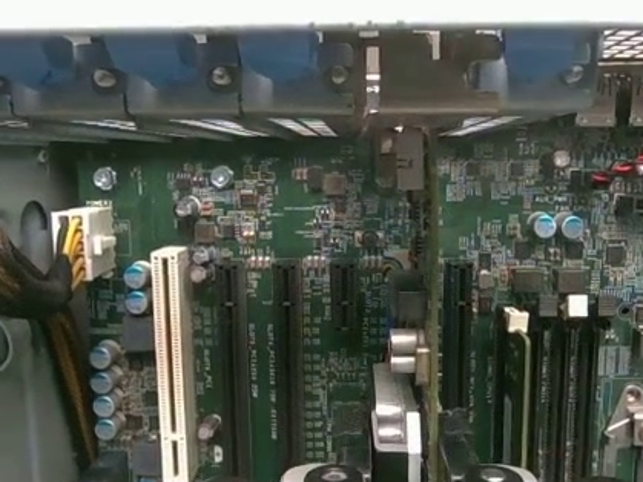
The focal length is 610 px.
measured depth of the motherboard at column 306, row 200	21.7 cm
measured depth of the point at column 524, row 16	6.3 cm
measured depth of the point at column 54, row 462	21.7 cm
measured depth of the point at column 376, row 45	10.3 cm
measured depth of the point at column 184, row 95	10.7 cm
